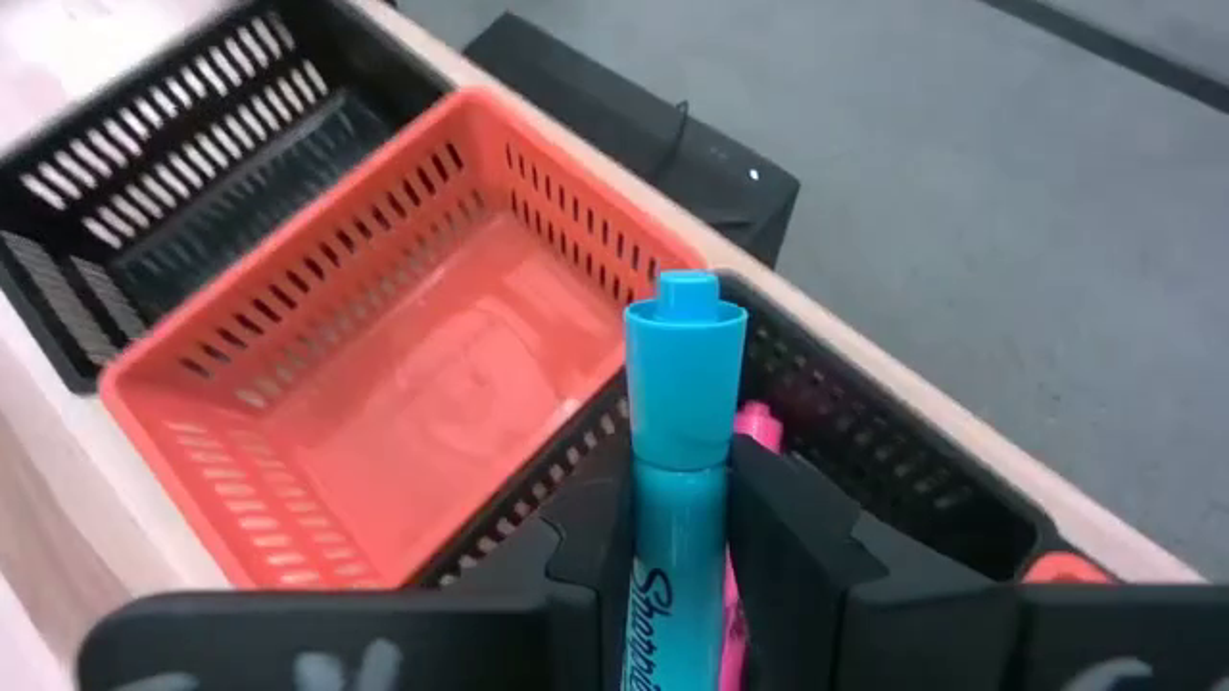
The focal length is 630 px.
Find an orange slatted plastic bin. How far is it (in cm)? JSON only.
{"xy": [335, 402], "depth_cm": 23.3}
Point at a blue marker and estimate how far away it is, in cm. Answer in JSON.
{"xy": [684, 327], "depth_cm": 8.4}
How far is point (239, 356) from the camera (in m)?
0.211
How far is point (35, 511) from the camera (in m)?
0.229
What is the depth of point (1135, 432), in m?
1.020
